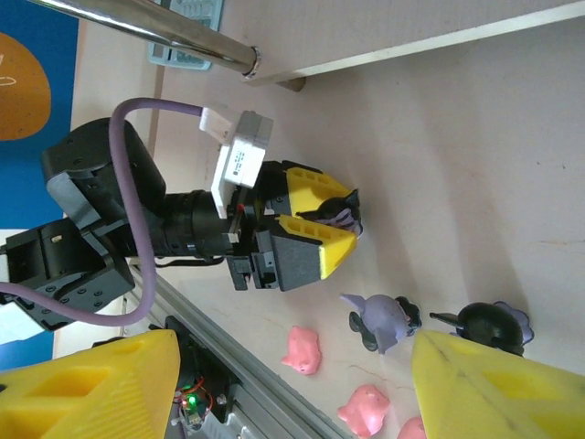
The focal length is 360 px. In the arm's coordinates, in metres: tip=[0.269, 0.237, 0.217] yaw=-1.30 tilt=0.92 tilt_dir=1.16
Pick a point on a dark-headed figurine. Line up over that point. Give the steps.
Dark-headed figurine: pixel (489, 325)
Where the gripper would land: (517, 283)
Offset right in the image ≈ -0.005 m
Offset up in the image ≈ -0.021 m
Image right, in the arm's axes = (cos(yaw), sin(yaw)) = (cos(-1.30), sin(-1.30)) = (0.267, -0.964)
Image up, in the arm's axes = (-sin(yaw), cos(yaw)) = (0.964, 0.267)
Move = offset right × image right + offset up × image up = -0.005 × (0.267, -0.964) + (-0.021) × (0.964, 0.267) = (-0.022, -0.001) m
New position = tip + move = (0.269, 0.237) + (-0.022, -0.001) = (0.247, 0.236) m
Length of the move = √((-0.022)² + (-0.001)²) = 0.022 m
Already lined up (within 0.02 m)? 0.022 ≥ 0.02, so no
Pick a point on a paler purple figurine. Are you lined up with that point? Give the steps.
Paler purple figurine: pixel (385, 320)
Where the gripper would land: (517, 283)
Offset right in the image ≈ -0.071 m
Offset up in the image ≈ -0.029 m
Image right, in the arm's axes = (cos(yaw), sin(yaw)) = (cos(-1.30), sin(-1.30)) = (0.267, -0.964)
Image up, in the arm's axes = (-sin(yaw), cos(yaw)) = (0.964, 0.267)
Move = offset right × image right + offset up × image up = -0.071 × (0.267, -0.964) + (-0.029) × (0.964, 0.267) = (-0.047, 0.061) m
New position = tip + move = (0.269, 0.237) + (-0.047, 0.061) = (0.222, 0.298) m
Length of the move = √((-0.047)² + 0.061²) = 0.077 m
Lined up (within 0.02 m)? 0.077 ≥ 0.02, so no
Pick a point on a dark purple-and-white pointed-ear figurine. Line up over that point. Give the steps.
Dark purple-and-white pointed-ear figurine: pixel (344, 213)
Where the gripper would land: (517, 283)
Offset right in the image ≈ -0.108 m
Offset up in the image ≈ 0.049 m
Image right, in the arm's axes = (cos(yaw), sin(yaw)) = (cos(-1.30), sin(-1.30)) = (0.267, -0.964)
Image up, in the arm's axes = (-sin(yaw), cos(yaw)) = (0.964, 0.267)
Move = offset right × image right + offset up × image up = -0.108 × (0.267, -0.964) + 0.049 × (0.964, 0.267) = (0.018, 0.117) m
New position = tip + move = (0.269, 0.237) + (0.018, 0.117) = (0.287, 0.354) m
Length of the move = √(0.018² + 0.117²) = 0.118 m
Already lined up (within 0.02 m)? 0.118 ≥ 0.02, so no
